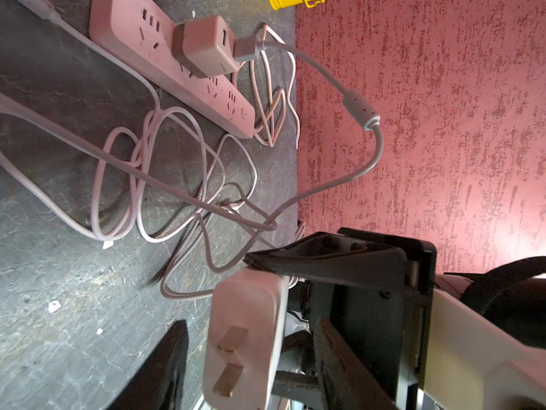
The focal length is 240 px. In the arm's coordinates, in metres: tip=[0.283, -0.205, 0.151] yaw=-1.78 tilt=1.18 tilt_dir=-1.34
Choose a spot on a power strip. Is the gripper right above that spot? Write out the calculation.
Power strip: at (131, 27)
Going straight down, the gripper lands at: (251, 330)
Gap right in the image ≈ 0.040 m, after correcting for the viewing angle (in raw pixels, the point is left of the landing spot)
Gap up in the image ≈ 0.155 m
Image right, in the arm's axes = (cos(yaw), sin(yaw)) = (cos(-1.78), sin(-1.78)) = (-0.208, -0.978)
Image up, in the arm's axes = (-sin(yaw), cos(yaw)) = (0.978, -0.208)
Move = gap right * image right + gap up * image up = 0.040 * (-0.208, -0.978) + 0.155 * (0.978, -0.208) = (0.143, -0.071) m
New position = tip + move = (0.283, -0.205) + (0.143, -0.071) = (0.426, -0.276) m
Distance to move = sqrt(0.143^2 + (-0.071)^2) = 0.160 m
Lined up (within 0.02 m)? 0.160 >= 0.02, so no
